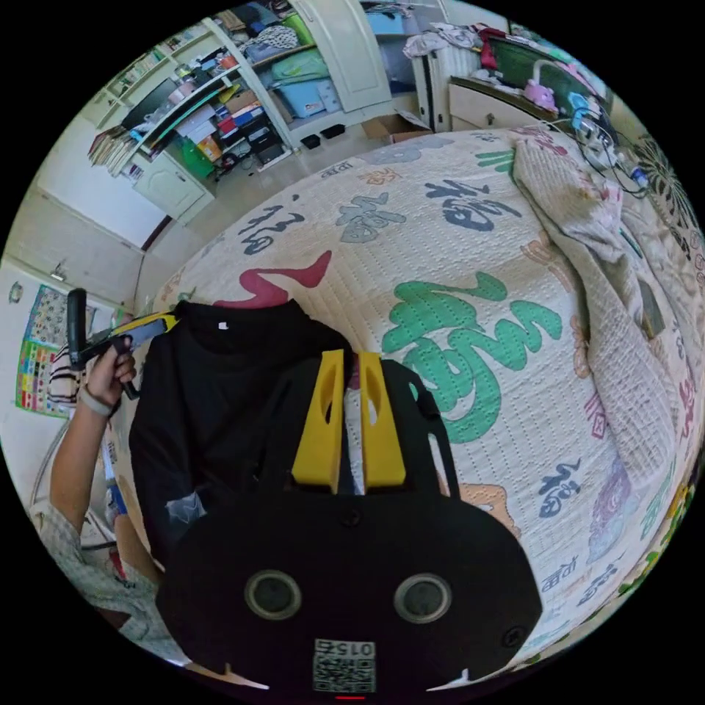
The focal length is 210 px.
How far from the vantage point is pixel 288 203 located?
0.244 meters

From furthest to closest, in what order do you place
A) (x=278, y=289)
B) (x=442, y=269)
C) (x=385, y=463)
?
(x=278, y=289)
(x=442, y=269)
(x=385, y=463)

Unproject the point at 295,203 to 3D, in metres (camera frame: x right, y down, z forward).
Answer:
(-0.082, -0.216, 0.239)

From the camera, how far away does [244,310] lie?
0.209 meters

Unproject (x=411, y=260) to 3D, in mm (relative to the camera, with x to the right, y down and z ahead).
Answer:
(55, -89, 176)

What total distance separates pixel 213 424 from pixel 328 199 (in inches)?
12.06

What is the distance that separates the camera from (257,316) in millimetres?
201

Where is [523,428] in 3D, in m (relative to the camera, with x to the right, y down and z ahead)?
(0.137, 0.058, 0.125)

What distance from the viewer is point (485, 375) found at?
141 mm

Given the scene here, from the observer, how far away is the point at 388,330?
0.166 metres

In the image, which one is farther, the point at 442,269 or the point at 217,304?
the point at 217,304

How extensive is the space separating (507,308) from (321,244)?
19.6cm

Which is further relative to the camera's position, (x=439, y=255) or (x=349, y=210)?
(x=349, y=210)

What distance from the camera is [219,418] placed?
186mm

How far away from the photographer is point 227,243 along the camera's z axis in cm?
26.1

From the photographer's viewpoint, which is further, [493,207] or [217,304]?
[217,304]

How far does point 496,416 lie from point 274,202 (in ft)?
1.278

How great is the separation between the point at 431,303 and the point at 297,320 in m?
0.122

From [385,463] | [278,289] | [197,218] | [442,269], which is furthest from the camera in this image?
[197,218]

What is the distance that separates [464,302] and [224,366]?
24.4 centimetres

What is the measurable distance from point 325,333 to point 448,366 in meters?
0.106

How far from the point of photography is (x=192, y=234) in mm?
1076

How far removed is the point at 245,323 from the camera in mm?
203
